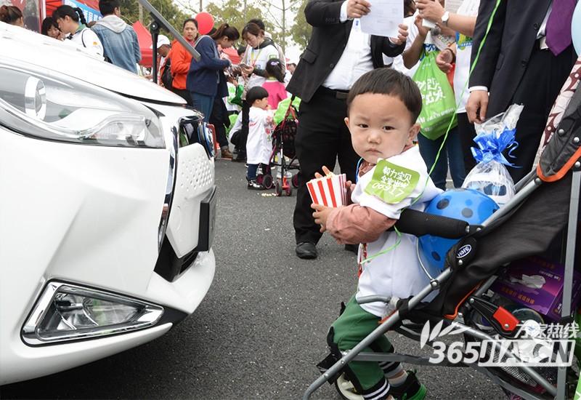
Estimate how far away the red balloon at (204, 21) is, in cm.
886.7
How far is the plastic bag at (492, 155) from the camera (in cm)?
173.8
